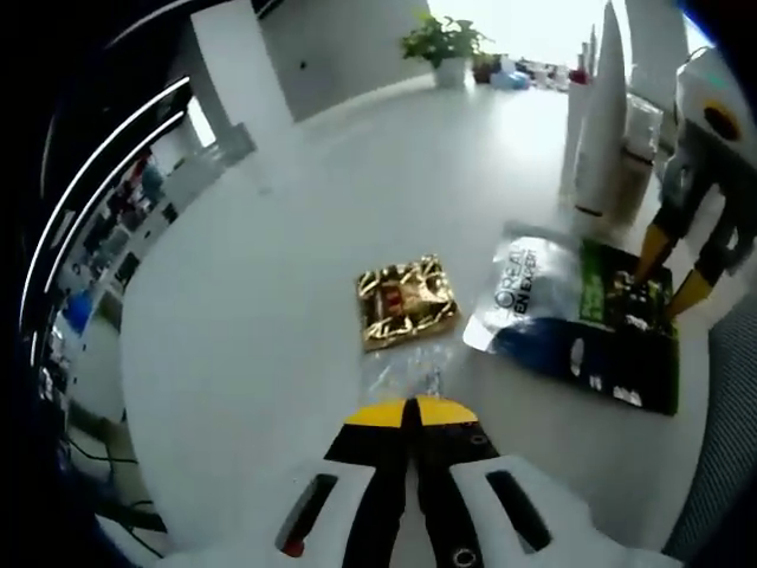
[request] The gold packet at (406, 301) is not as close as the tall white bottle at (593, 166) to which side edge of the photo, left or right?
[reply] Right.
[request] Taking image rows numbered from the bottom, is the row of the tall white bottle at (593, 166) minus the row of the gold packet at (406, 301) positive or negative?
[reply] Positive.
[request] If y counts upward from the bottom of the image, does max(y of the gold packet at (406, 301), y of the tall white bottle at (593, 166)) equal the y of the gold packet at (406, 301)?
[reply] No.
[request] If the image were flipped horizontally, which would be further left, the gold packet at (406, 301) or the tall white bottle at (593, 166)?
[reply] The tall white bottle.
